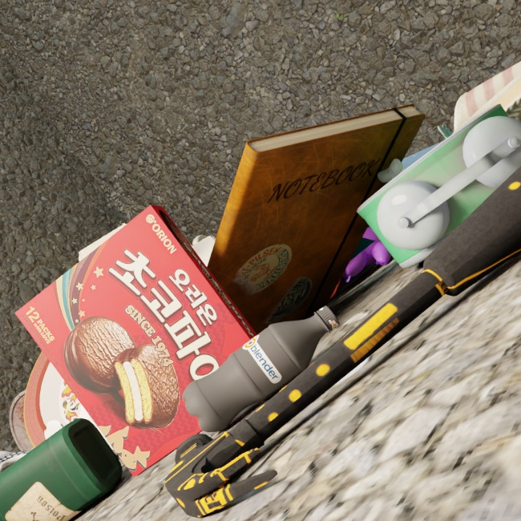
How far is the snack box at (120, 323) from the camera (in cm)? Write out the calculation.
Edge pixels: (75, 263), (198, 431)
True size: about 15.7 cm
Size in pixels = sqrt((198 - 75)^2 + (431 - 263)^2) = 208 px
Focal length: about 740 px
Distance from the camera = focal length * true size / size in pixels = 740 * 15.7 / 208 = 55.9 cm
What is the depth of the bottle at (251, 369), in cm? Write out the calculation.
Edge pixels: (193, 416), (333, 314)
True size: about 11.0 cm
Size in pixels = sqrt((333 - 193)^2 + (416 - 314)^2) = 173 px
Distance from the camera = focal length * true size / size in pixels = 740 * 11.0 / 173 = 47.1 cm
